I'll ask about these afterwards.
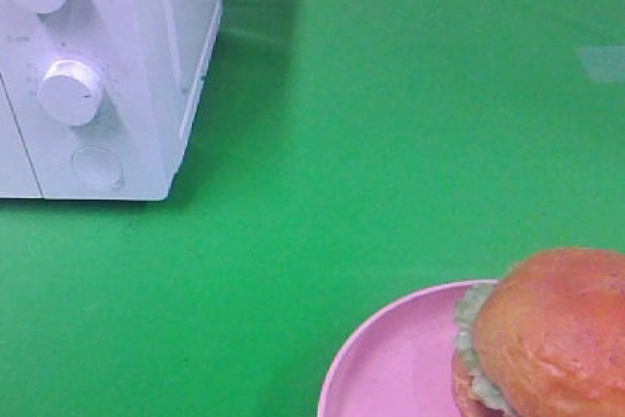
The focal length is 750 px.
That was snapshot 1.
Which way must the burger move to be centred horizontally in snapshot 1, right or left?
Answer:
left
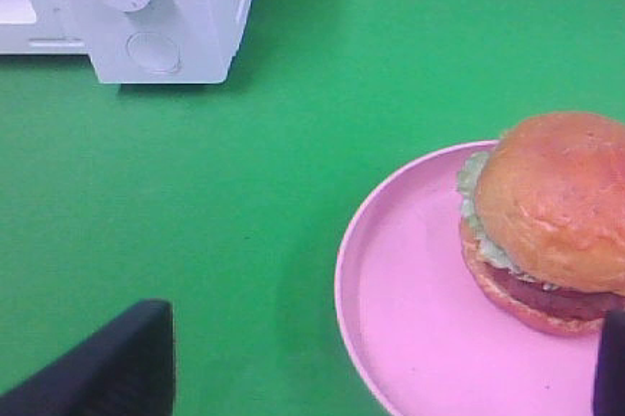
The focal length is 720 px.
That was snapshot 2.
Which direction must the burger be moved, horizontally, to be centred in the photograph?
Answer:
left
